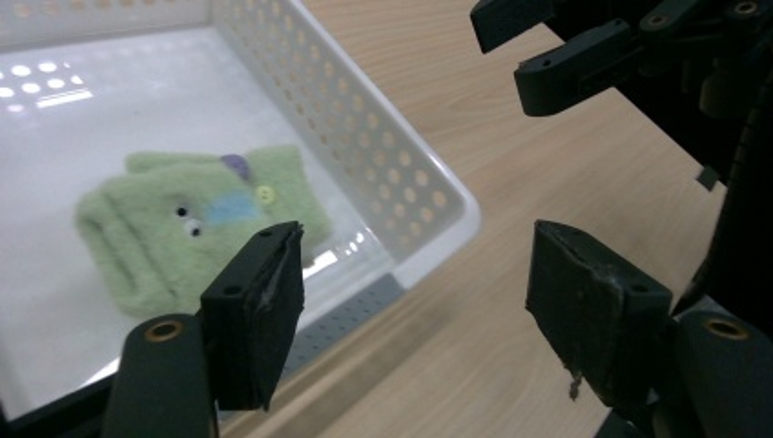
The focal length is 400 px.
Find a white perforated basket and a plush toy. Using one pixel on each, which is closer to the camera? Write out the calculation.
White perforated basket: at (217, 77), depth ≈ 30.1 cm
Plush toy: at (170, 218), depth ≈ 18.0 cm
Comparison: 18.0 < 30.1
Closer: plush toy
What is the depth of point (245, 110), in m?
0.293
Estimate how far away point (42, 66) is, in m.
0.256
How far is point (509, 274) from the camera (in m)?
0.292
